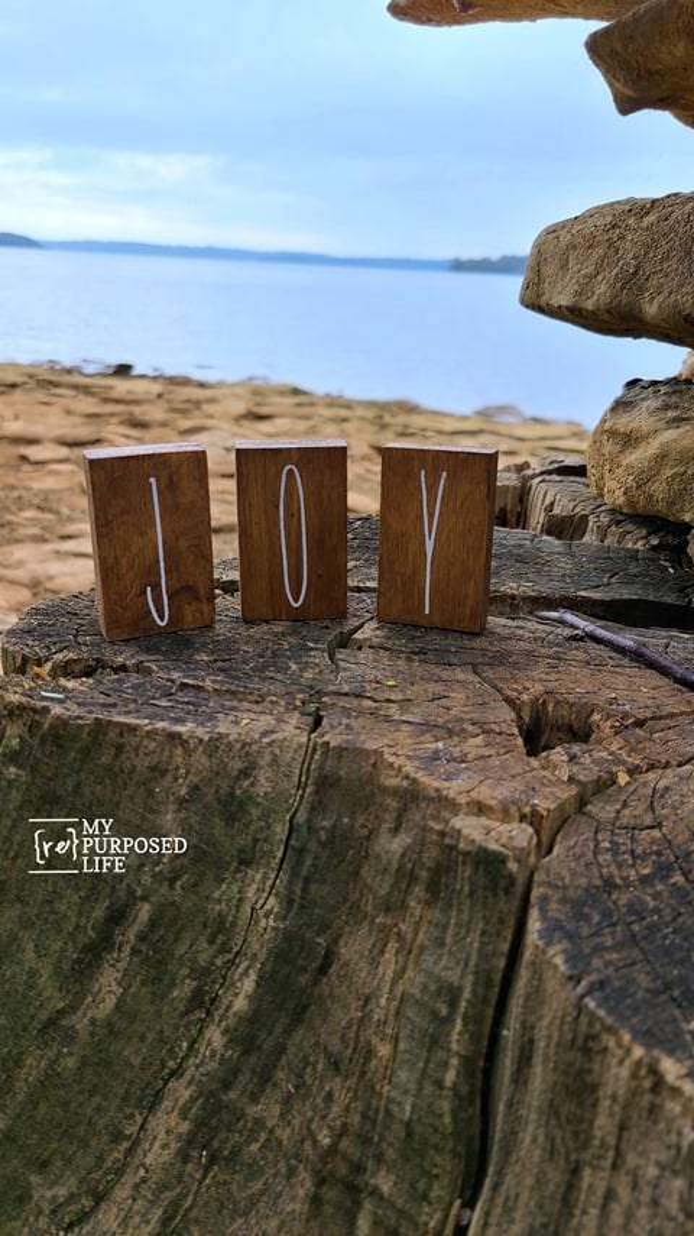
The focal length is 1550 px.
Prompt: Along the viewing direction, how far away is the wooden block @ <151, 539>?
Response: 633 millimeters, roughly.

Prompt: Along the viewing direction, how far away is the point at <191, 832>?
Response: 557 millimeters, roughly.

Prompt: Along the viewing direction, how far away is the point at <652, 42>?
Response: 694 millimeters, roughly.

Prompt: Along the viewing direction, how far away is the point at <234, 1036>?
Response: 544 millimeters, roughly.

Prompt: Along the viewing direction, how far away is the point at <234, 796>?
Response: 552 millimeters, roughly.

